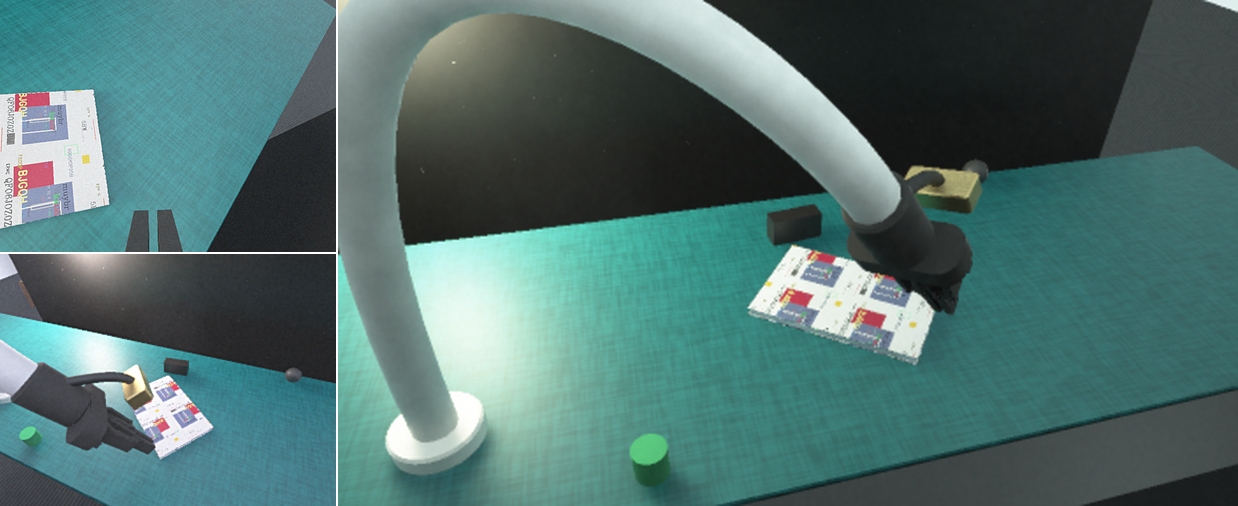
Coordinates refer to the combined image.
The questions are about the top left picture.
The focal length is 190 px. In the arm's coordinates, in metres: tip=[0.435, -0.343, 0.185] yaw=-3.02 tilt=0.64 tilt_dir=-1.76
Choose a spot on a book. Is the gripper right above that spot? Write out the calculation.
Book: pixel (31, 158)
Where the gripper would land if it went straight down: (130, 220)
Offset right in the image ~ -0.111 m
Offset up in the image ~ 0.067 m
Image right, in the arm's axes = (cos(yaw), sin(yaw)) = (cos(-3.02), sin(-3.02)) = (-0.993, -0.121)
Image up, in the arm's axes = (-sin(yaw), cos(yaw)) = (0.121, -0.993)
Move = offset right * image right + offset up * image up = -0.111 * (-0.993, -0.121) + 0.067 * (0.121, -0.993) = (0.118, -0.053) m
New position = tip + move = (0.435, -0.343) + (0.118, -0.053) = (0.553, -0.396) m
Distance to move = sqrt(0.118**2 + (-0.053)**2) = 0.129 m
Lined up (within 0.02 m)? 0.129 >= 0.02, so no
